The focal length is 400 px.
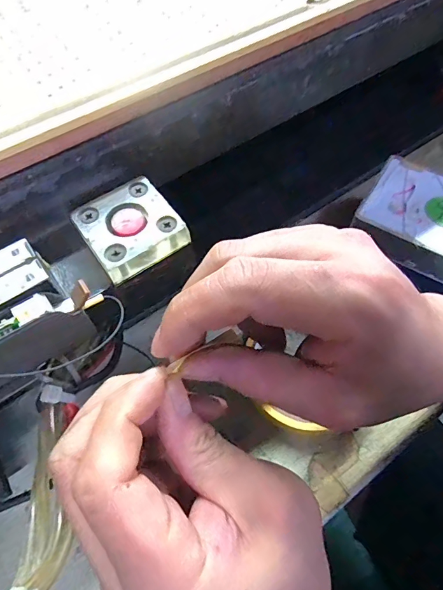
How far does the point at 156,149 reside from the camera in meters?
0.20

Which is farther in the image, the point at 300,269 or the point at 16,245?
the point at 16,245

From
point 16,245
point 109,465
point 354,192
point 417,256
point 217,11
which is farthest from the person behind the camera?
point 354,192

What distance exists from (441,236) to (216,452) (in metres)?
0.23

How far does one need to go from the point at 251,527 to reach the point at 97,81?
200 mm

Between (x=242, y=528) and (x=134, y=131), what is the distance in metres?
0.17

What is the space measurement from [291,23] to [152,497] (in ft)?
0.77

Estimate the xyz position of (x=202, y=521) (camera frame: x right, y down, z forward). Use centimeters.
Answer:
(-0.7, 8.2, 14.9)

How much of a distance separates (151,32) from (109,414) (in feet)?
0.61

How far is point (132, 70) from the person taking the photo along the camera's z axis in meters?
0.19

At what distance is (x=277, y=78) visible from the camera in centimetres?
21.5

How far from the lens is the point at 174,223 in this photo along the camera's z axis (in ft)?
0.60

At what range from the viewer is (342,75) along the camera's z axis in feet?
0.80

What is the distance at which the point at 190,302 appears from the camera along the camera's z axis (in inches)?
5.57

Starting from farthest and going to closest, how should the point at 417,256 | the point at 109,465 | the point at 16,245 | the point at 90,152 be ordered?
the point at 417,256 → the point at 90,152 → the point at 16,245 → the point at 109,465

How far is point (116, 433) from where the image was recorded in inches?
5.44

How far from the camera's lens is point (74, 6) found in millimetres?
225

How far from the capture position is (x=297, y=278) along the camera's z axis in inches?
5.35

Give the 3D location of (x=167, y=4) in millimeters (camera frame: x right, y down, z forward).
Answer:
(-29, -160, 220)

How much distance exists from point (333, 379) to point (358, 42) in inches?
7.99

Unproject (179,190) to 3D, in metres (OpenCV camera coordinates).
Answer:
(-0.041, -0.103, 0.395)

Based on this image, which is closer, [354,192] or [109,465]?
[109,465]

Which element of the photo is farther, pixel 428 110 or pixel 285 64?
pixel 428 110
